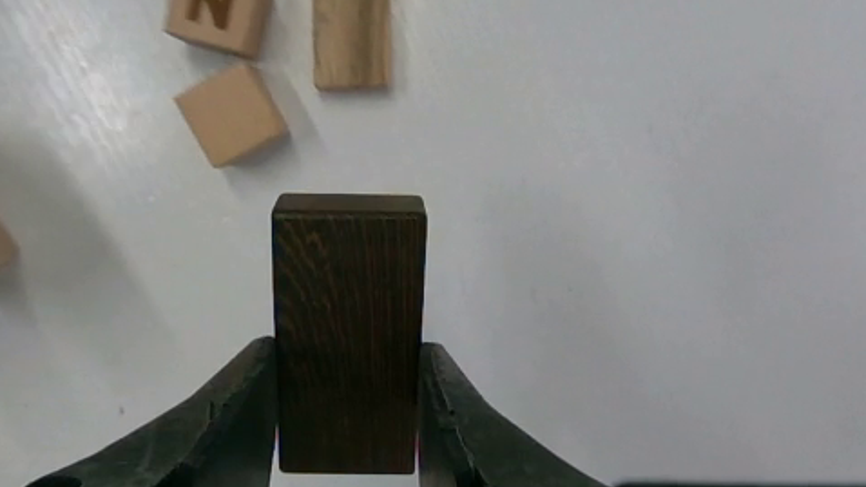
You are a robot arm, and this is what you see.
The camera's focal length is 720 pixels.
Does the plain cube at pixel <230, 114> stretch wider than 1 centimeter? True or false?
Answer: true
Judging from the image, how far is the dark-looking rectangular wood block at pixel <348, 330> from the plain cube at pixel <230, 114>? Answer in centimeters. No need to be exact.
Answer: 15
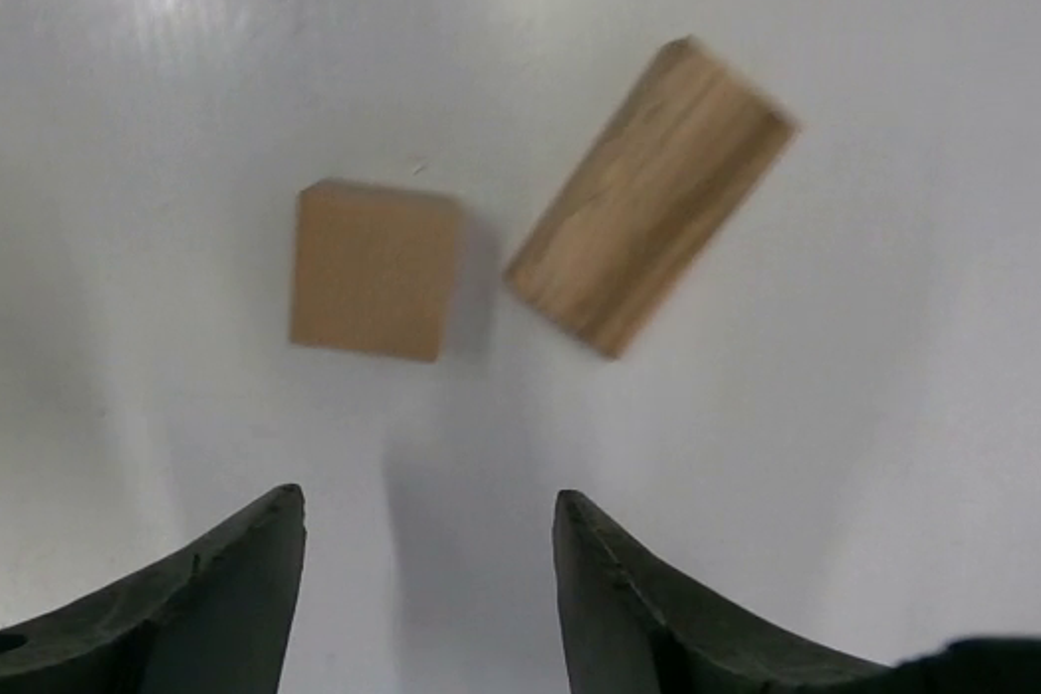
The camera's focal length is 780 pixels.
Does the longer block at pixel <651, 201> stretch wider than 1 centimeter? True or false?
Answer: true
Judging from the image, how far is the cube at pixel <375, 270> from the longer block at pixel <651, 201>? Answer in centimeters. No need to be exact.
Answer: 6
